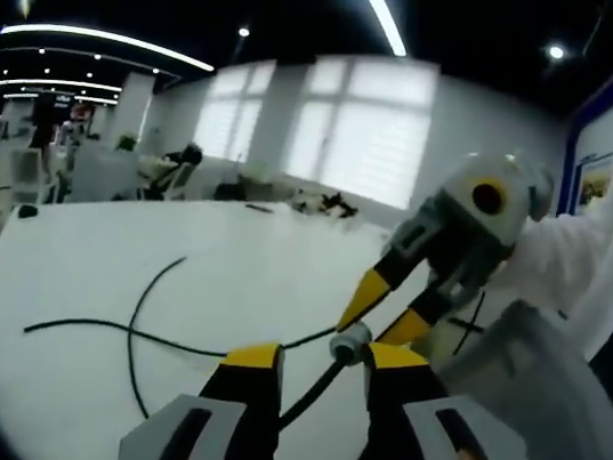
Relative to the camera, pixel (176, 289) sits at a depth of 0.44 m.
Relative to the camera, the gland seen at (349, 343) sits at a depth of 0.13 m.
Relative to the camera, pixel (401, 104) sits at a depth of 2.22 m.
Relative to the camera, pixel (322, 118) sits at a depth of 2.66 m.
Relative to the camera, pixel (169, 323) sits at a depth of 0.34 m.
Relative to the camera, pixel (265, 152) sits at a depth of 3.08 m.
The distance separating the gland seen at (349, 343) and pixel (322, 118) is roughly 2.89 m.
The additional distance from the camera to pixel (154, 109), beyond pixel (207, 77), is 0.97 m.
